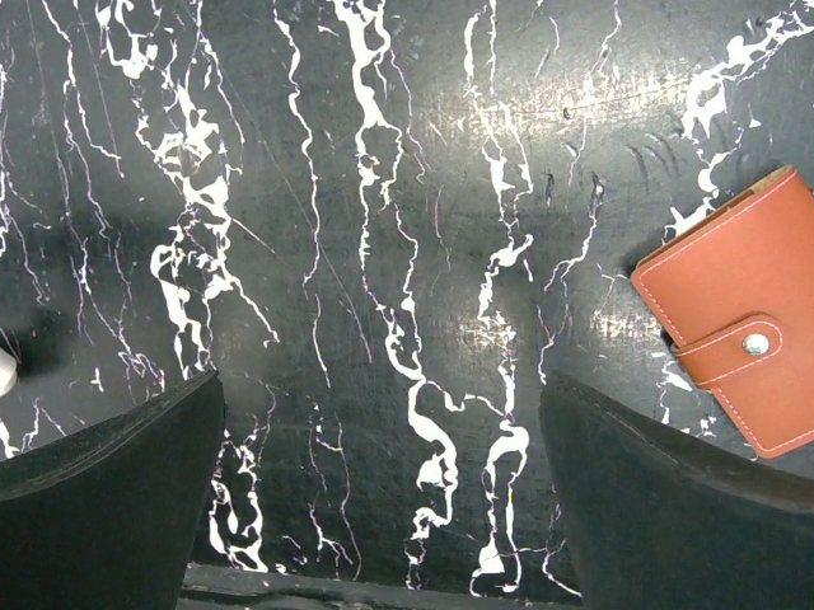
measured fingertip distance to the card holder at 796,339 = 19.3 cm.
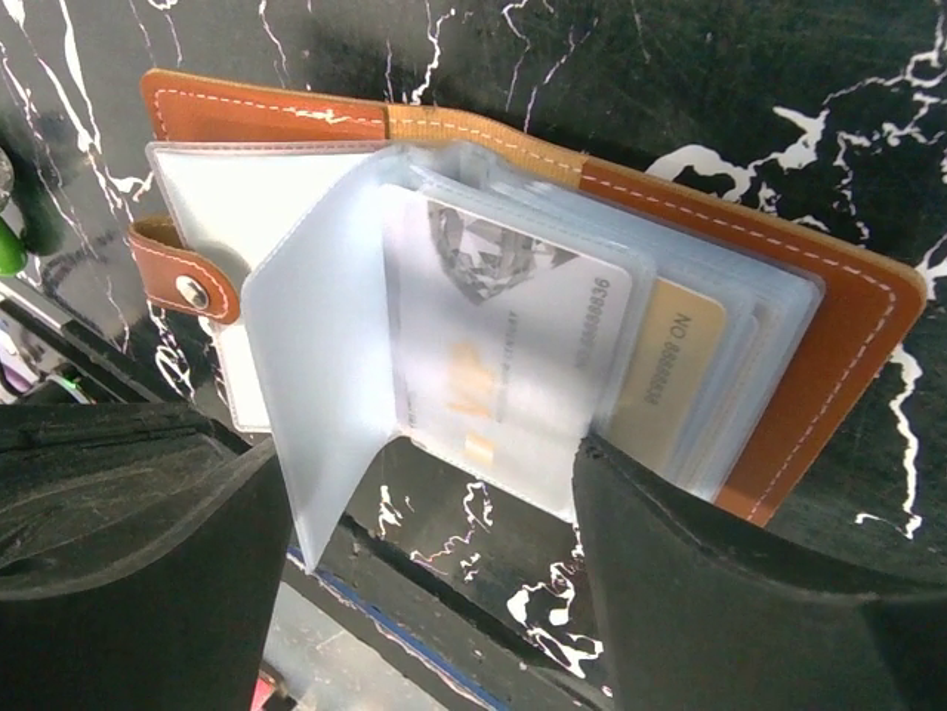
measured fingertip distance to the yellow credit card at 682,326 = 6.3 cm.
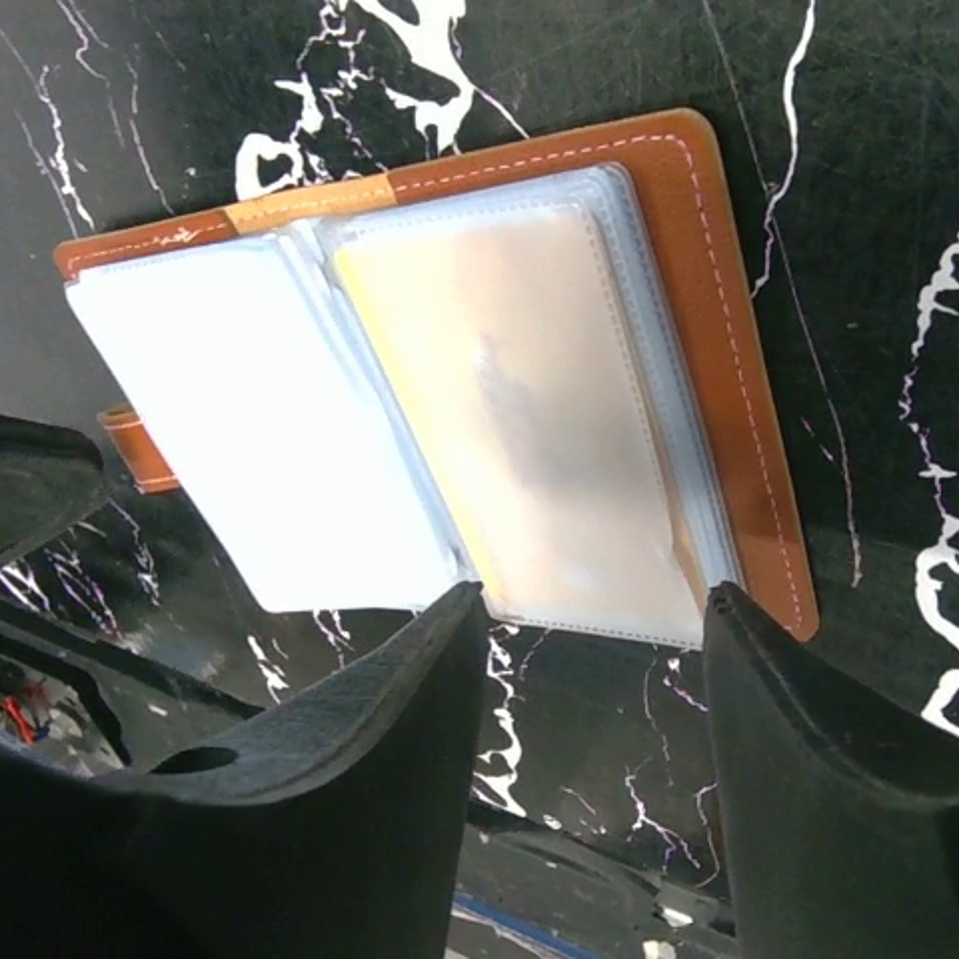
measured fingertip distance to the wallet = 5.4 cm.
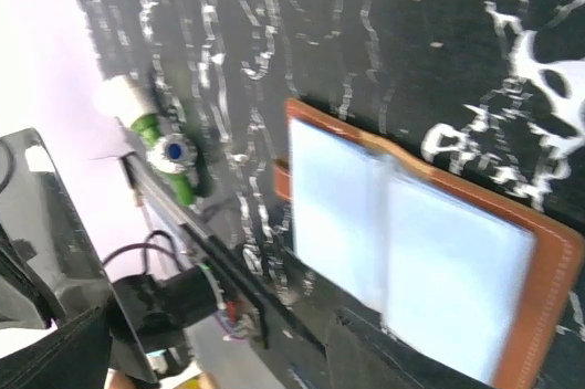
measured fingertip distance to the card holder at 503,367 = 13.0 cm.
